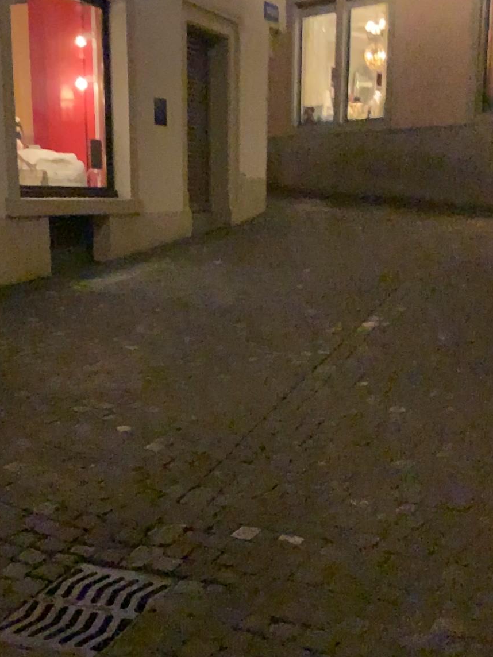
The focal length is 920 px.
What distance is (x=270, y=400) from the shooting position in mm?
4616

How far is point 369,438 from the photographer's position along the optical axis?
4005 millimetres

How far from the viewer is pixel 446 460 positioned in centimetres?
369

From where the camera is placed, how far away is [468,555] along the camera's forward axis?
2879 mm

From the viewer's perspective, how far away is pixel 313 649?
2409mm

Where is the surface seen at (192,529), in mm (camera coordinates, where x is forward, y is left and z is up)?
(3231, 192, -718)

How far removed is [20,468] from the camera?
3.76 meters

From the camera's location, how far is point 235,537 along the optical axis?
315 centimetres

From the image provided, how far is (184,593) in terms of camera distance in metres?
2.79

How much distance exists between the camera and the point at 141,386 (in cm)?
483
